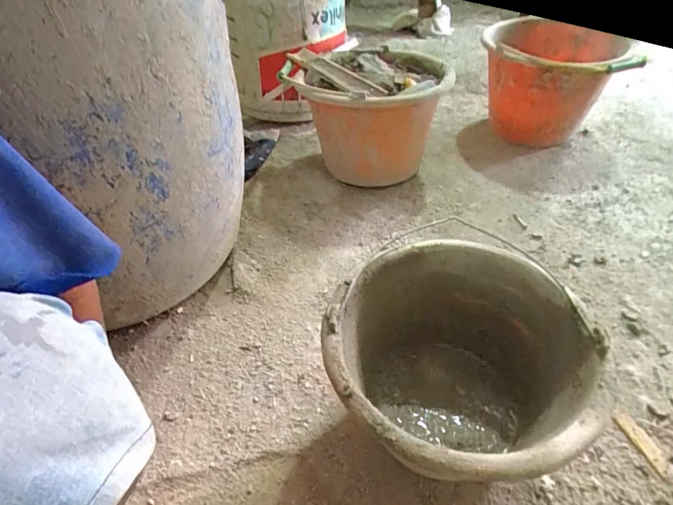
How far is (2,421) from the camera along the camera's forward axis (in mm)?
149

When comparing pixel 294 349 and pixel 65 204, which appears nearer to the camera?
pixel 65 204

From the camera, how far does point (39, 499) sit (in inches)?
5.99

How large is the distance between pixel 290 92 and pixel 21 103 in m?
0.61

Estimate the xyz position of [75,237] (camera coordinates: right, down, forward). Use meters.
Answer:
(-0.179, -0.010, 0.285)

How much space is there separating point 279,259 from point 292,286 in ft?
0.20

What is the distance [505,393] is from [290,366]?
274mm

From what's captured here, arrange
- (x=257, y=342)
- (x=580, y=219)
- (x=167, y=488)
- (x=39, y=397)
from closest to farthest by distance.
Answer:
(x=39, y=397)
(x=167, y=488)
(x=257, y=342)
(x=580, y=219)

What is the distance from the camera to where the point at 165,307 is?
59.2 cm

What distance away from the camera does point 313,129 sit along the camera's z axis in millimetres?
908

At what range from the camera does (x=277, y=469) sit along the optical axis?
0.45 meters

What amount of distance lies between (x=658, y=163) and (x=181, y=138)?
0.91 metres

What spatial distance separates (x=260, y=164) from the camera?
2.790 feet

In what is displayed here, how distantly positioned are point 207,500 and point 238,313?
0.24 metres

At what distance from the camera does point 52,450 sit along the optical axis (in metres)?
0.16

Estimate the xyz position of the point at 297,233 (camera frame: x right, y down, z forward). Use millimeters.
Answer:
(-67, -32, 712)

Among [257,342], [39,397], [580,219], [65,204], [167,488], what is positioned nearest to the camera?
[39,397]

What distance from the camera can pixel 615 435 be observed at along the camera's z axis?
0.46 m

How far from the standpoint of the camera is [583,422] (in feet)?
1.07

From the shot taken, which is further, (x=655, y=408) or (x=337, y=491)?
(x=655, y=408)

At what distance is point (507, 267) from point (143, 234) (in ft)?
1.32

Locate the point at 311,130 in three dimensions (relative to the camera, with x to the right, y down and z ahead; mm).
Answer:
(-54, -265, 909)
